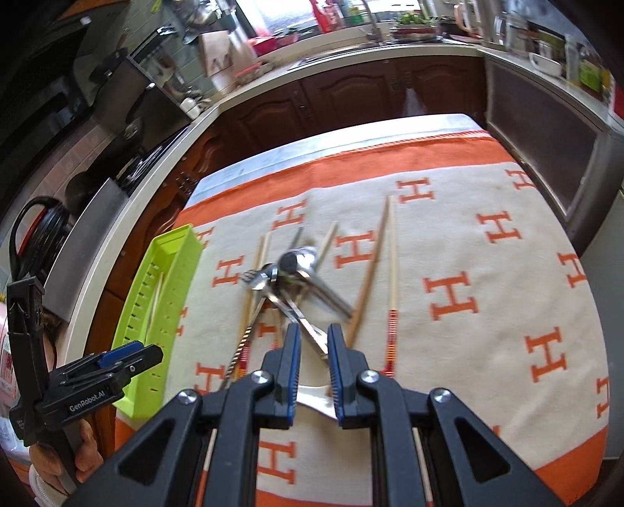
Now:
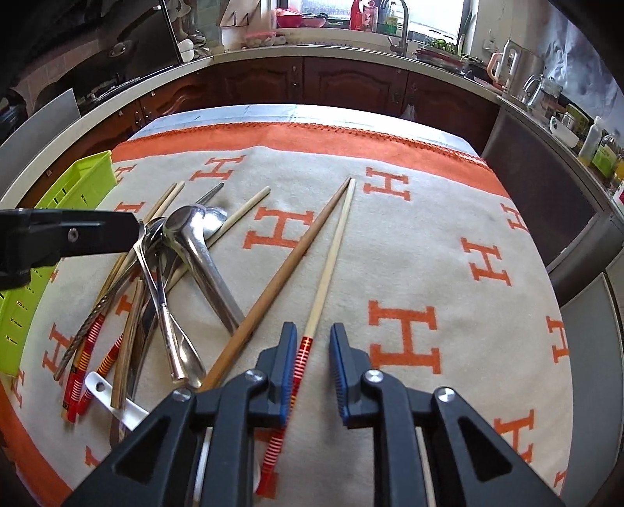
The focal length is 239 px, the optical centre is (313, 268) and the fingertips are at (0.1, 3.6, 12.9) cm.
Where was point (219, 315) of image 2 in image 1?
[340, 312]
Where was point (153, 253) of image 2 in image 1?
[275, 290]
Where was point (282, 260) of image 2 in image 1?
[364, 269]
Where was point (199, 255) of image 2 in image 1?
[314, 280]
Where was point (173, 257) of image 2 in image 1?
[292, 287]
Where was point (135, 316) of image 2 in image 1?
[282, 332]
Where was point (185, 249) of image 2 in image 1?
[302, 280]
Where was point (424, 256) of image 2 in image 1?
[452, 238]
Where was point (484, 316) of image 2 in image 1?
[502, 267]
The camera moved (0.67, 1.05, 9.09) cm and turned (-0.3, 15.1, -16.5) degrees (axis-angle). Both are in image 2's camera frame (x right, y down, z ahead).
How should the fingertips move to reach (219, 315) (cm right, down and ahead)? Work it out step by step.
In image 1: (340, 312)
Lens distortion: too large to triangulate
Depth by eye ≈ 12.5 cm
Right of the camera ≈ -5.3 cm
Down from the camera ≈ 2.6 cm
From the fingertips = (right, down, depth) - fingertips = (-5.3, 2.6, 12.5) - (0.1, 3.6, 12.9) = (-5.4, -1.0, -0.4) cm
If I closed now, would that point be between the fingertips? no
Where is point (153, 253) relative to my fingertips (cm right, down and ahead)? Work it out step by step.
In image 1: (275, 290)
Lens distortion: too large to triangulate
Depth by eye ≈ 14.1 cm
Right of the camera ≈ -11.3 cm
Down from the camera ≈ -1.1 cm
From the fingertips = (right, down, depth) - fingertips = (-11.3, -1.1, 14.1) - (0.1, 3.6, 12.9) = (-11.4, -4.7, 1.2) cm
If I closed now, would that point be between the fingertips? no
